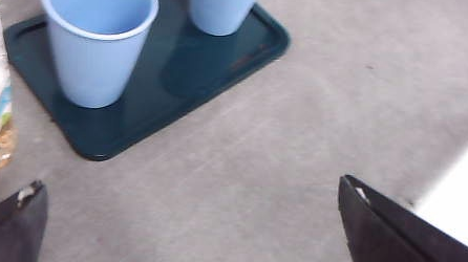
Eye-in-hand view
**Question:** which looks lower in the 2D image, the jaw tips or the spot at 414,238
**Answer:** the spot at 414,238

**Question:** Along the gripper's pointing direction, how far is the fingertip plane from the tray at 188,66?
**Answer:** 34.2 cm

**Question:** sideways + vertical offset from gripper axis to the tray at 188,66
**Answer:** left 0.7 cm / down 8.4 cm

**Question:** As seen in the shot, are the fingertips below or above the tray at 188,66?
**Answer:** below

